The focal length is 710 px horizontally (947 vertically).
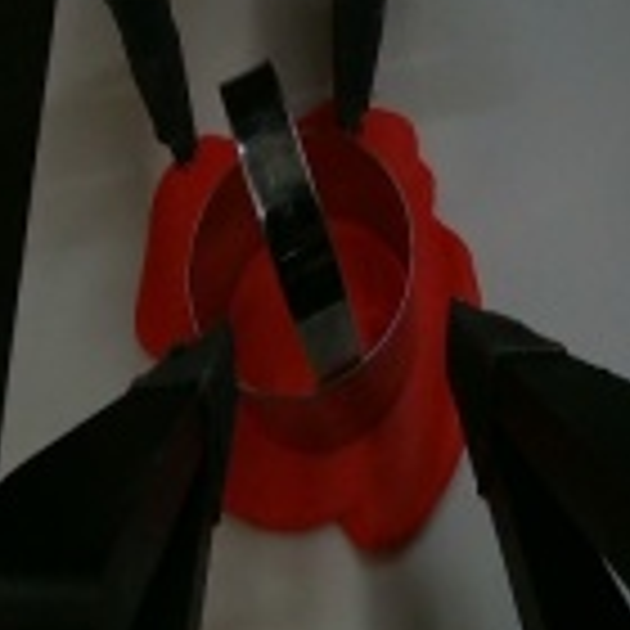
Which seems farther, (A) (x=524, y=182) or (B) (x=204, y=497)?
(A) (x=524, y=182)

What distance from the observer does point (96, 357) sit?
23.4 centimetres

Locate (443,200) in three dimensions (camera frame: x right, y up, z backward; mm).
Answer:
(42, 28, -229)

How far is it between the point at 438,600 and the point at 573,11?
0.523 feet

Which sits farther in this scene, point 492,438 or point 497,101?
point 497,101

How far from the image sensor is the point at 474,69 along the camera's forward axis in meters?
0.244

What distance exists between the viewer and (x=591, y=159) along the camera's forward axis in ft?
0.742

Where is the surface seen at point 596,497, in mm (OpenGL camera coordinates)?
(34, -17, -88)

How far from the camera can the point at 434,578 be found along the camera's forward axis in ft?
0.627

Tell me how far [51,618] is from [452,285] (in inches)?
6.25

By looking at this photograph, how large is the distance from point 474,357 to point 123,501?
70mm

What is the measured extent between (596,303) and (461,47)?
8.5 cm

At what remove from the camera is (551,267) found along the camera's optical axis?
0.217m

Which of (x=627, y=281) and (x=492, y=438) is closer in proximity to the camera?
(x=492, y=438)

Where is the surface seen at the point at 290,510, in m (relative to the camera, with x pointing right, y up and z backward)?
(-0.007, -0.040, -0.194)

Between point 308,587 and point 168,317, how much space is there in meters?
0.076

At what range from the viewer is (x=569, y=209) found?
0.222 m

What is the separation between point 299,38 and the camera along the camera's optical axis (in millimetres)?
257

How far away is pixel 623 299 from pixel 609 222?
2.0cm

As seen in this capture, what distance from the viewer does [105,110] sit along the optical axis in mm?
266

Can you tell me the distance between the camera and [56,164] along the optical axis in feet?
0.860
